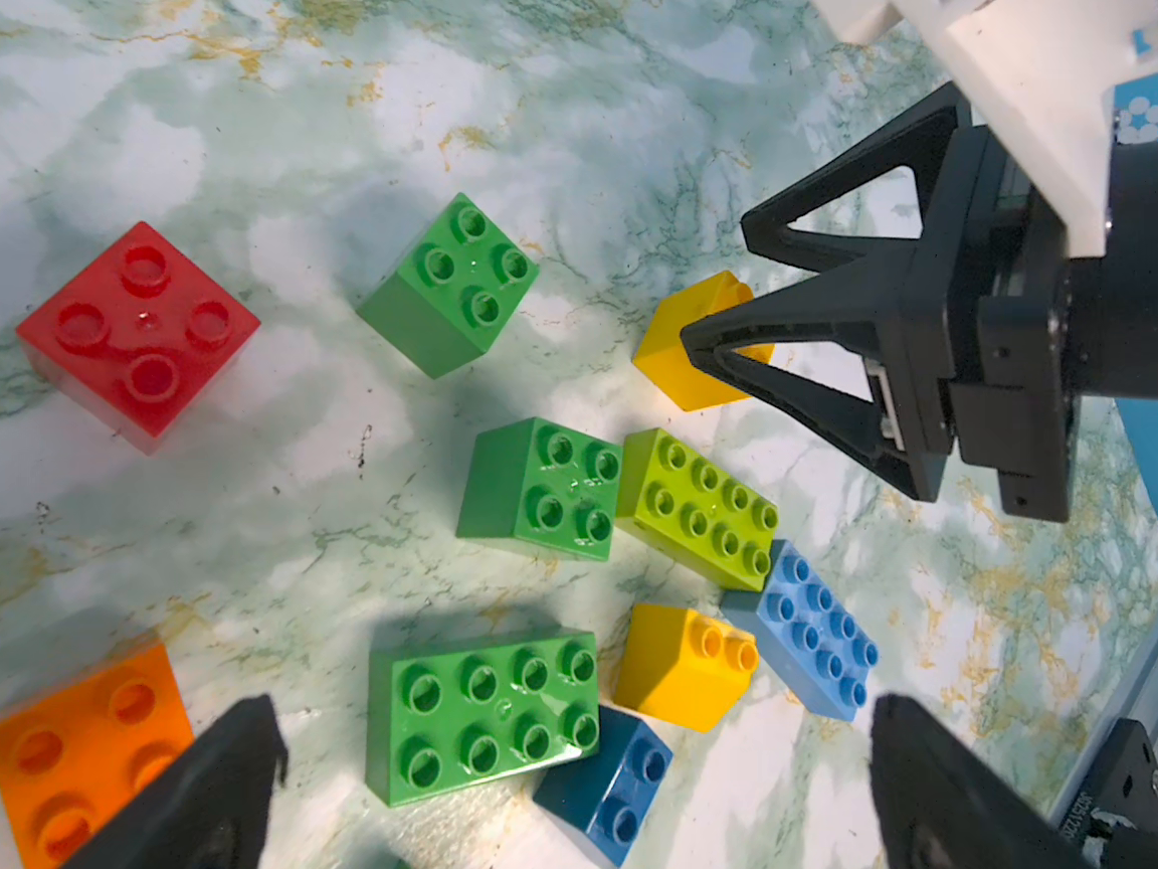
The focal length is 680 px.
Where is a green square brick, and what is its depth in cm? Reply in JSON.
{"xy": [445, 302], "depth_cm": 18.1}
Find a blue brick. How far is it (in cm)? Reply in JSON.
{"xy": [600, 793], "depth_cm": 18.8}
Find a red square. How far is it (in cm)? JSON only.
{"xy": [131, 340], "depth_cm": 14.0}
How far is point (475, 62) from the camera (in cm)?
24.9
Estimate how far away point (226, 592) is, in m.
0.173
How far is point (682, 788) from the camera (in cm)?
23.4
